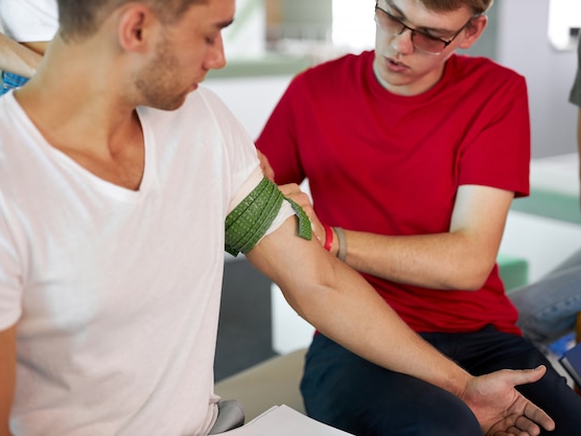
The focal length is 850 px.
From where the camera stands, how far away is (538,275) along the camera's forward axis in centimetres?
319

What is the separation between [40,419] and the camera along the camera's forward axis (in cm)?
105

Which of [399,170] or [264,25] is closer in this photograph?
[399,170]

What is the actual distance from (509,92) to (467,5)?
0.71 ft

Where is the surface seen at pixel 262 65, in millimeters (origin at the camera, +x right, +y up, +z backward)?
(-142, 783, -4353)

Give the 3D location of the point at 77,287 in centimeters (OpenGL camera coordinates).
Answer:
(-25, -8, -101)

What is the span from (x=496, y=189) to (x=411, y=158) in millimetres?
177

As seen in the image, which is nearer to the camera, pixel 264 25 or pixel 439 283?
pixel 439 283

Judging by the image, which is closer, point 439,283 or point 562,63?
point 439,283

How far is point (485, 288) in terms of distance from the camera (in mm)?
1733

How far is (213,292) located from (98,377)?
0.21 metres

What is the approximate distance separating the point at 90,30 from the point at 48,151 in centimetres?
15

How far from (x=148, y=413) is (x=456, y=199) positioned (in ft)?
2.66

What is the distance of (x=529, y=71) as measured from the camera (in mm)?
5344

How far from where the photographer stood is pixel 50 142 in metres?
1.03

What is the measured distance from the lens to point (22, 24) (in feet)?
4.62

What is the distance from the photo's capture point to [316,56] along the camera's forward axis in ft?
16.6

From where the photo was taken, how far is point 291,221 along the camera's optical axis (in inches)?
52.4

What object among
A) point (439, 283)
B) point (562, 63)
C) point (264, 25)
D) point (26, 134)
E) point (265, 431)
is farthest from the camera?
point (264, 25)

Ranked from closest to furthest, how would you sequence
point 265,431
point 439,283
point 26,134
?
point 26,134, point 265,431, point 439,283

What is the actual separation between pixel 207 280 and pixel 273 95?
3.29 m

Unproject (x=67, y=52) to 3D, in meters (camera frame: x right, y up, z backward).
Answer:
(-0.27, 0.20, -1.04)

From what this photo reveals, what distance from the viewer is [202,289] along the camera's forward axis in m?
1.18
